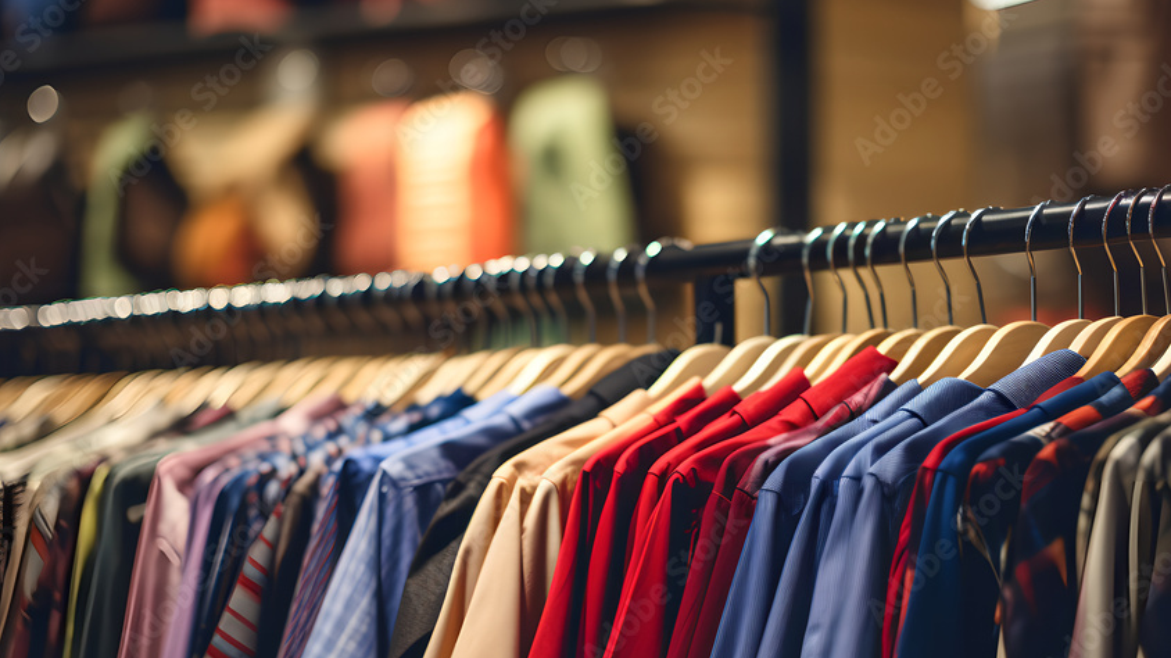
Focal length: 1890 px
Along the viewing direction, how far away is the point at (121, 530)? 1.93 meters.
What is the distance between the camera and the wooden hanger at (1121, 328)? 1.65 meters.
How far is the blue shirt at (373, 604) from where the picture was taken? 1.74 meters.
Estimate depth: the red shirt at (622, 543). 1.64 meters.
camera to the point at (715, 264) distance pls 1.97 meters.
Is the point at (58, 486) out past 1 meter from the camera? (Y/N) Y.
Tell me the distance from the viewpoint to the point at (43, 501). 1.97 meters.
